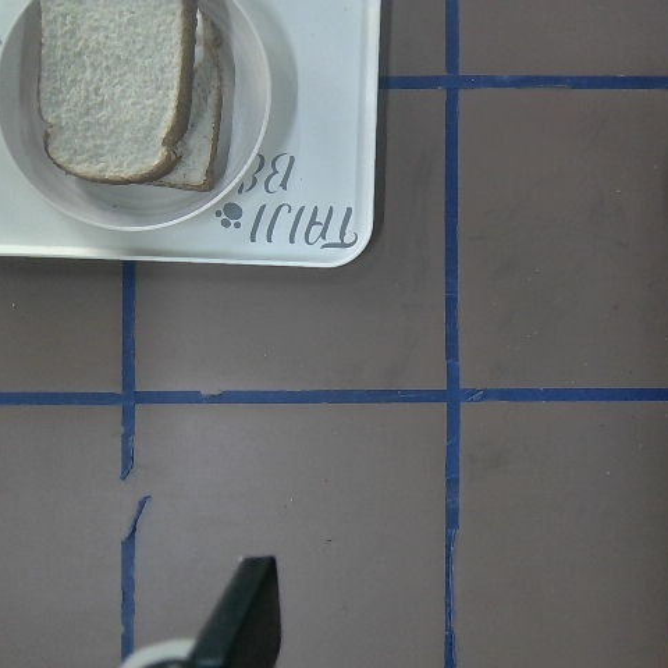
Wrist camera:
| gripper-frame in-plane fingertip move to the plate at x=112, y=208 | left 0.248 m, up 0.116 m |
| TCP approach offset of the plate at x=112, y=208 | 0.341 m |
